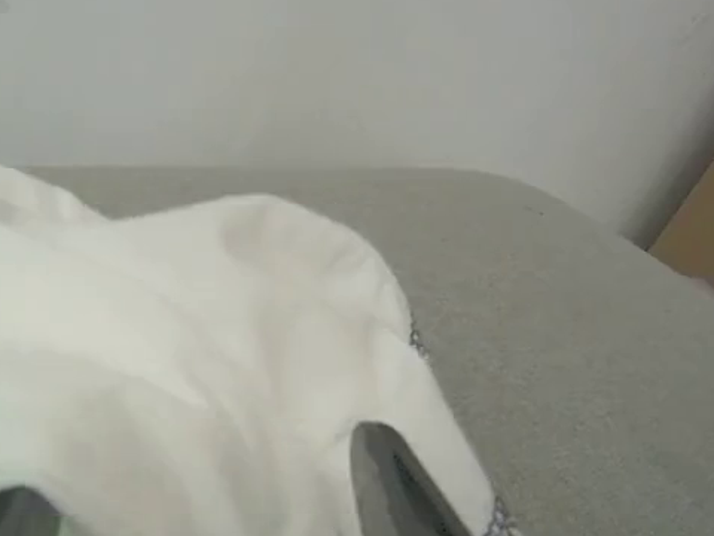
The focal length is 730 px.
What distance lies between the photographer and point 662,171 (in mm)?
1033

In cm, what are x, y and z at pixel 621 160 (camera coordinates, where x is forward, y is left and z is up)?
(95.2, -30.8, 12.4)

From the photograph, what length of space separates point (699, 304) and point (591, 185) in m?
0.436

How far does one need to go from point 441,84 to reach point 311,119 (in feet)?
0.439

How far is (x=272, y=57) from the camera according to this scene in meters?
0.572

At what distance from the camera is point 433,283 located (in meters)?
0.404

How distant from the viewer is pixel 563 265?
0.513 m

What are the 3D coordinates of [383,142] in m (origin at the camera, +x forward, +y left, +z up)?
(0.696, -0.021, 0.112)

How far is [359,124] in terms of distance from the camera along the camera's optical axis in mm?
666

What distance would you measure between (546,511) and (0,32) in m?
0.407

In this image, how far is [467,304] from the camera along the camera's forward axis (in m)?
0.393

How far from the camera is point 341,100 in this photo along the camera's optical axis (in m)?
0.639

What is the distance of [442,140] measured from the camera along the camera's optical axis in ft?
2.438

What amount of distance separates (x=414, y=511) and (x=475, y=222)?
448 millimetres

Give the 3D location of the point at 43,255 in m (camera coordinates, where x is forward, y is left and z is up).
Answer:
(0.132, 0.058, 0.003)

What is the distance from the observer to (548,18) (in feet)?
2.378
